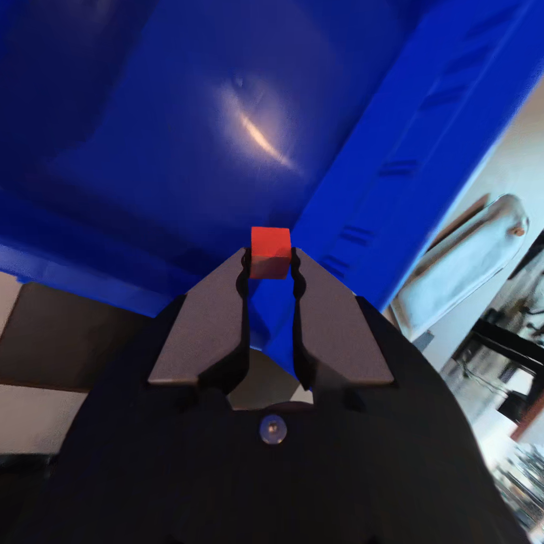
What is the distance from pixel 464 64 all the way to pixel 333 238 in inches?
4.73

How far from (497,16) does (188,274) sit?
0.242 metres

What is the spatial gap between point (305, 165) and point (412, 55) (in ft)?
0.351

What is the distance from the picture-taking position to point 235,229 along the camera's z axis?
178 mm

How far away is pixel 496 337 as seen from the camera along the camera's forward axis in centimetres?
113.3

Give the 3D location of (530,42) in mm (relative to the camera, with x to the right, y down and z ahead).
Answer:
(123, -109, 108)

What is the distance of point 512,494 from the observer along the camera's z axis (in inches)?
153.82

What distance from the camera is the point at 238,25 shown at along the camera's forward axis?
5.43 inches

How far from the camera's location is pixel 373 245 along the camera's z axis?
12.9cm

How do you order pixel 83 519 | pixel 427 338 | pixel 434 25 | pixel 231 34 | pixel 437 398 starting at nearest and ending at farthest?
pixel 83 519 → pixel 437 398 → pixel 231 34 → pixel 434 25 → pixel 427 338

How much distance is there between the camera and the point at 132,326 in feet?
0.573

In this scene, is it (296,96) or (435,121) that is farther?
(296,96)

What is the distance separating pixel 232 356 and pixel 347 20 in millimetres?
229

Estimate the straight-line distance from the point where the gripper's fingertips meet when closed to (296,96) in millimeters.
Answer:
112

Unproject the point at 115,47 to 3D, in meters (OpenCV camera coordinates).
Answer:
(-0.083, -0.120, 0.122)

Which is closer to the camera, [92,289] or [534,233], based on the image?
[92,289]

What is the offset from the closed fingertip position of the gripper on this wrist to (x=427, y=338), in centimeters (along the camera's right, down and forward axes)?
(22.6, 11.0, 17.8)

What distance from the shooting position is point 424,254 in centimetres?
26.5

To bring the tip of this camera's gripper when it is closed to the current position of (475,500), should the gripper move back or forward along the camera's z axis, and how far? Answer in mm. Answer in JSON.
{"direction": "back", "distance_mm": 110}

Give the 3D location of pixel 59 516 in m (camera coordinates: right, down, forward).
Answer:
(-0.037, 0.043, 0.040)

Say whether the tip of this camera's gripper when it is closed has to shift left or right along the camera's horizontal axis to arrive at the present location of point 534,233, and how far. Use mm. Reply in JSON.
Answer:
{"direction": "right", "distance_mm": 401}

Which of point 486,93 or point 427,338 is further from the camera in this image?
point 427,338

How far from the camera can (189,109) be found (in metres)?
0.142

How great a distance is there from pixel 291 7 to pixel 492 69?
122 millimetres

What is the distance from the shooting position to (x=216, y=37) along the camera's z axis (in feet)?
0.446

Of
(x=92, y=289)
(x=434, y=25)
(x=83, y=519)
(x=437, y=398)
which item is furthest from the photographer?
(x=434, y=25)

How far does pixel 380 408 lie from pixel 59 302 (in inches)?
7.62
